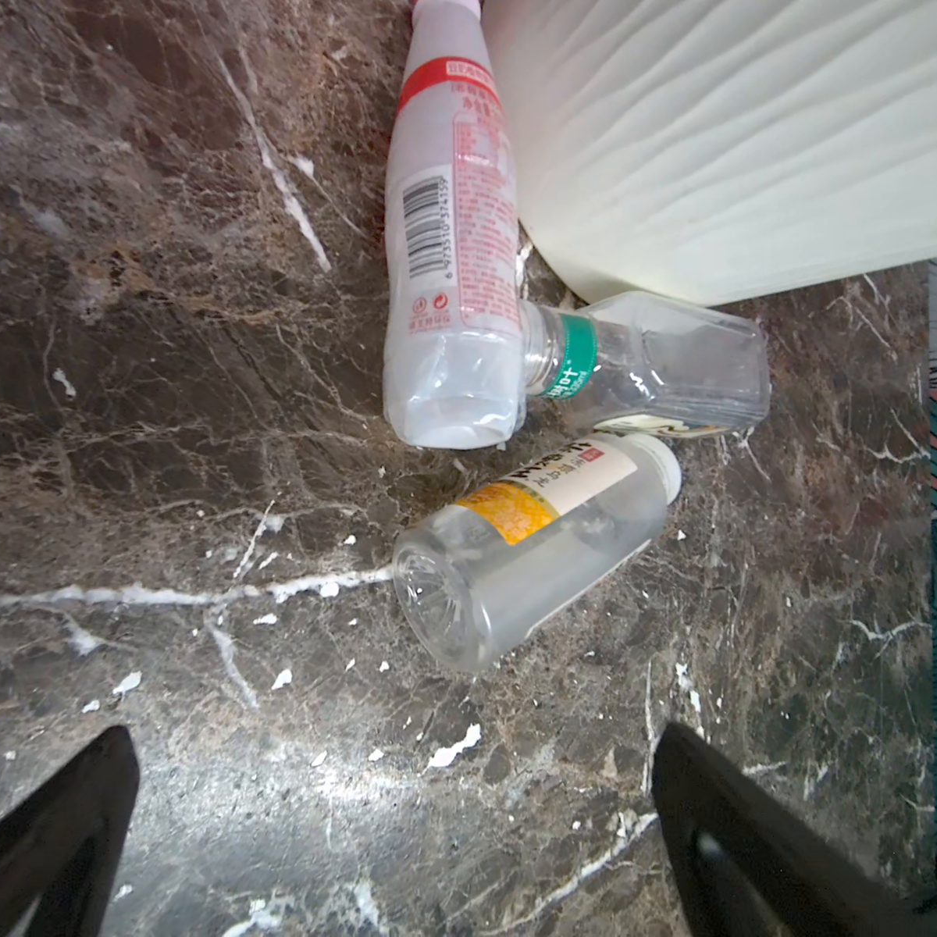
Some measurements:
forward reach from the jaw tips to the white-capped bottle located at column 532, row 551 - 10 cm
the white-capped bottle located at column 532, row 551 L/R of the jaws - right
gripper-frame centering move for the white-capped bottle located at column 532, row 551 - right: 5 cm; down: 3 cm
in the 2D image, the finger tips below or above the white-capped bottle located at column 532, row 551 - below
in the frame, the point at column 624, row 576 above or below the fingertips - above
